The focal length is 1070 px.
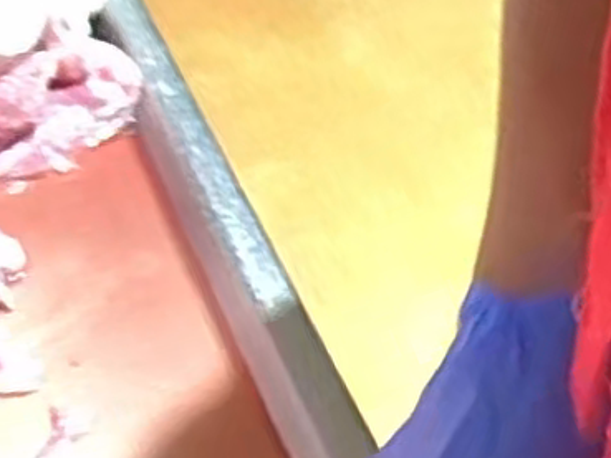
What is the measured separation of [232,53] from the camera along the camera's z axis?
203.2 centimetres

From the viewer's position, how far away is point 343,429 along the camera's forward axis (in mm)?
515

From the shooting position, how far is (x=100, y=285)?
0.603 meters

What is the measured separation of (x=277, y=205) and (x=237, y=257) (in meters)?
1.151

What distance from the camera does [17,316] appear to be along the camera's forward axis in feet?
1.906

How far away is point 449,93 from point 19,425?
1564mm

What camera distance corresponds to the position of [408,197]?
5.856 ft

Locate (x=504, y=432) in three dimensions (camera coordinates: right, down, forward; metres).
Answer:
(0.063, 0.065, 0.339)

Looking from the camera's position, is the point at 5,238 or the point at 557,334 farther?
the point at 5,238

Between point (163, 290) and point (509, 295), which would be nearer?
point (509, 295)

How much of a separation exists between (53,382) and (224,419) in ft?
0.300

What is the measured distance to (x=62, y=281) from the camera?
600 mm

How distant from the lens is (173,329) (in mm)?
581

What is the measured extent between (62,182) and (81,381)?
0.144 metres

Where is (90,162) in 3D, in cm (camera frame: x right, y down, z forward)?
(-13.1, -4.0, 65.6)

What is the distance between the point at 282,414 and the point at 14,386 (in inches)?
5.44

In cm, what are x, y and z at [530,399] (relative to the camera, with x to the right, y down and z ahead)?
(7.1, 5.4, 33.7)

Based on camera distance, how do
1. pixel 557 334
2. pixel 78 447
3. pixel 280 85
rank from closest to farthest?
pixel 557 334, pixel 78 447, pixel 280 85

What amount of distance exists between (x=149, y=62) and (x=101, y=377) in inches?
9.03

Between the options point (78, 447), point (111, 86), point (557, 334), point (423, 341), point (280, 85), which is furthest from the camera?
point (280, 85)

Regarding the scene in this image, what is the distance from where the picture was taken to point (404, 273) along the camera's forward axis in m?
1.676

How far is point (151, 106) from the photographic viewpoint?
67.1 centimetres

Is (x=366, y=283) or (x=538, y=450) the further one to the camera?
(x=366, y=283)
